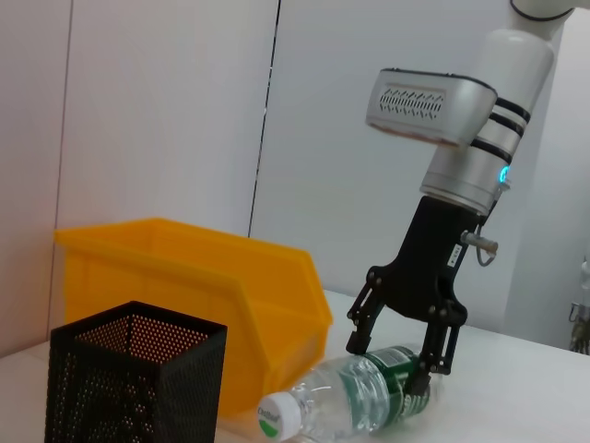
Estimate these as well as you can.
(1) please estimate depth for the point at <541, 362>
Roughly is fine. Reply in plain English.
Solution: Roughly 675 mm.
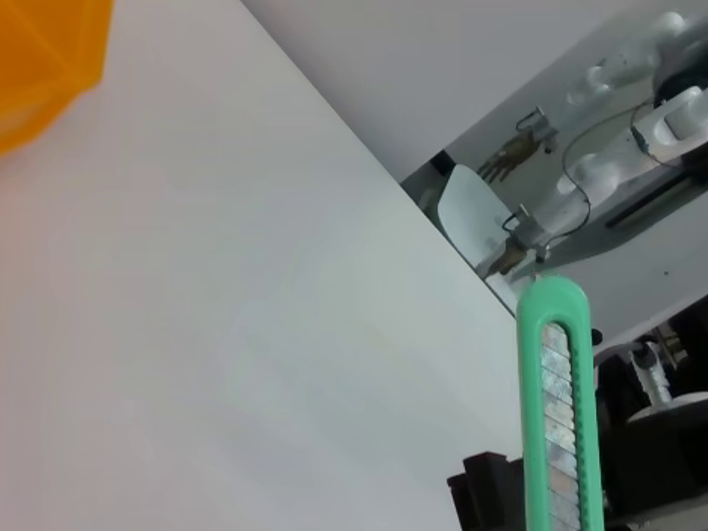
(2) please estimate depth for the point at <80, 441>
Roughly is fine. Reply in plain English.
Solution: Roughly 345 mm.
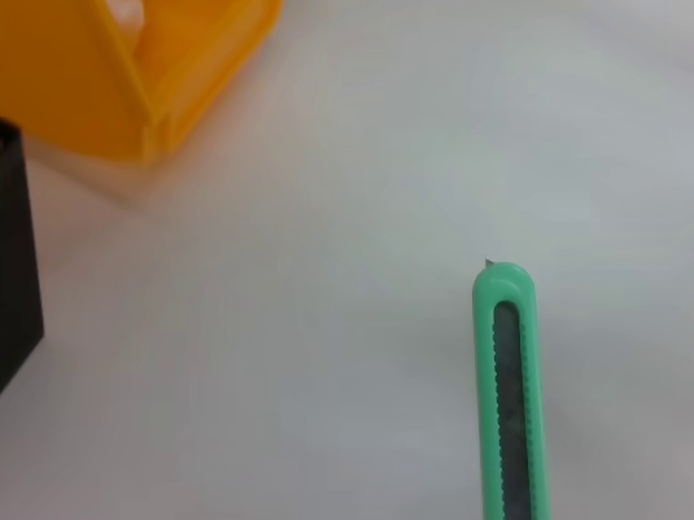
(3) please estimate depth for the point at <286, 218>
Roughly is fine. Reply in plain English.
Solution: Roughly 360 mm.
